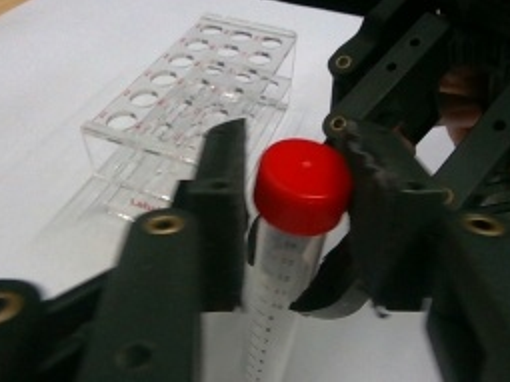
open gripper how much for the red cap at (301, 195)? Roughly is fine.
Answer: 20 mm
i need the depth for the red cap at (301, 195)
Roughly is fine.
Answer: 92 mm
